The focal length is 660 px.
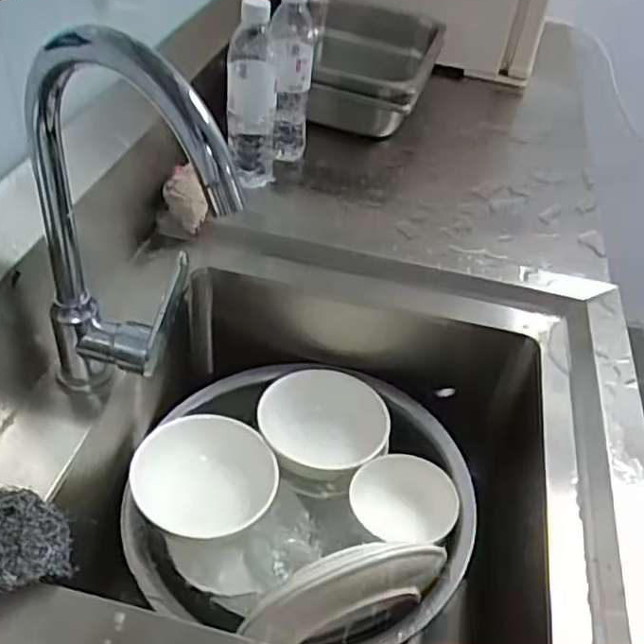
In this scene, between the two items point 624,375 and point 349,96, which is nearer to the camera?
point 624,375

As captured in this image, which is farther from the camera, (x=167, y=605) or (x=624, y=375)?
(x=624, y=375)

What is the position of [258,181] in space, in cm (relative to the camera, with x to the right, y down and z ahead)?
(-8.4, -18.7, 88.0)

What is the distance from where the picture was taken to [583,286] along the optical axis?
804mm

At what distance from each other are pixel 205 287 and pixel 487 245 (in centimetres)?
35.8

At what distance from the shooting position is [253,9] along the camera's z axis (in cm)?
73.0

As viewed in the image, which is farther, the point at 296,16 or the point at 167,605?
the point at 296,16

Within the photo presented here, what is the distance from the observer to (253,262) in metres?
0.778

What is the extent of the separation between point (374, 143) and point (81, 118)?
1.404 ft

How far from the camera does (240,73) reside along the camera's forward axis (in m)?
0.798

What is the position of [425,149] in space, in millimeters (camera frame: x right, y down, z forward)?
(153, -255, 991)

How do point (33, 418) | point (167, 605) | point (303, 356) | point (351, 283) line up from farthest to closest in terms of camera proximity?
point (303, 356) → point (351, 283) → point (33, 418) → point (167, 605)

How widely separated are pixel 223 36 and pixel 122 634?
65.0 cm

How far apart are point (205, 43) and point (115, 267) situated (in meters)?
0.295

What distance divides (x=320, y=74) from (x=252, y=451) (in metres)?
0.544

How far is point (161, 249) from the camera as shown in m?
0.796

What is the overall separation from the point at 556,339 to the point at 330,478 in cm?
29.5

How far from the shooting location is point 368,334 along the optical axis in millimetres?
795

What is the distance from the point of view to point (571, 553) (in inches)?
33.45

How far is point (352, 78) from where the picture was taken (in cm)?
94.5

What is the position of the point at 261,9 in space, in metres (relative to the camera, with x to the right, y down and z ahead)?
(-0.066, -0.339, 0.725)

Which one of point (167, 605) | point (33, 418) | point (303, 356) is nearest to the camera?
point (167, 605)

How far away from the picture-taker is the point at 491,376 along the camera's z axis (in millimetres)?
812
